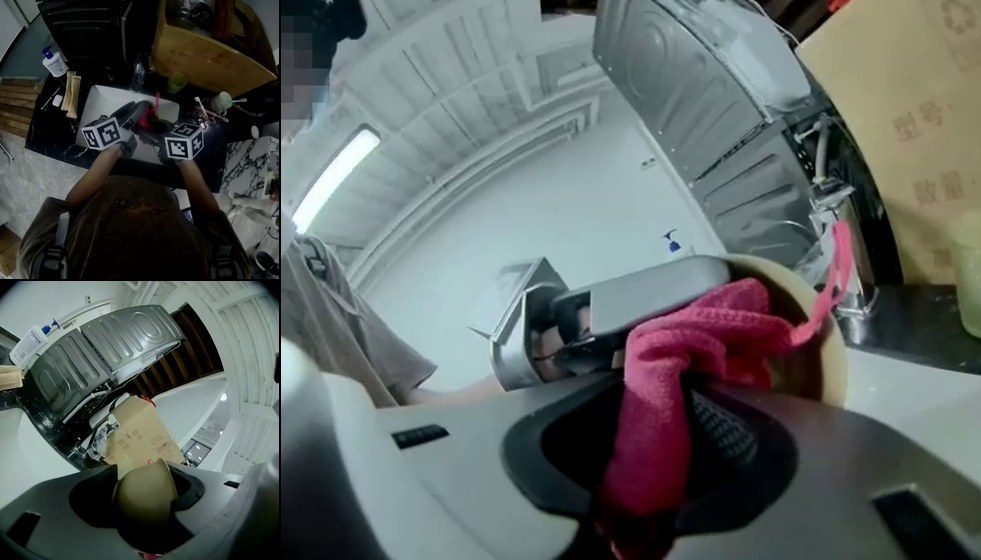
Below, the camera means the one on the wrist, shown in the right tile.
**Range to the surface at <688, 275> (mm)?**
103 mm.

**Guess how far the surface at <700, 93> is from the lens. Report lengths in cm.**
48.5 cm.

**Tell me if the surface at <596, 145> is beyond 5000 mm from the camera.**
No.

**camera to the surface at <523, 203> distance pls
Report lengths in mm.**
2090 mm.

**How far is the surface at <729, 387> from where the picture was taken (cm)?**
8.1 cm.

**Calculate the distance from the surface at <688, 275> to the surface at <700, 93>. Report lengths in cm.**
69.5 cm.

